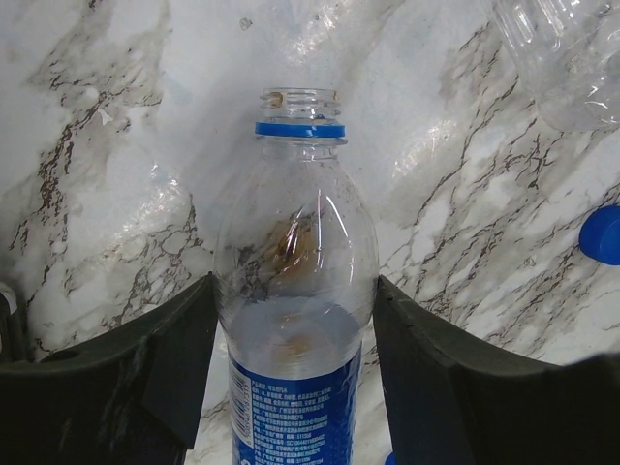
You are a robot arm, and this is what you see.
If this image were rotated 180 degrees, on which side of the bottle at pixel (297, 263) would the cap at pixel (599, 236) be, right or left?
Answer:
Left.
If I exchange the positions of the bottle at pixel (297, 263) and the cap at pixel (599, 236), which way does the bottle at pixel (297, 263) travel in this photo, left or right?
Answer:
Right.
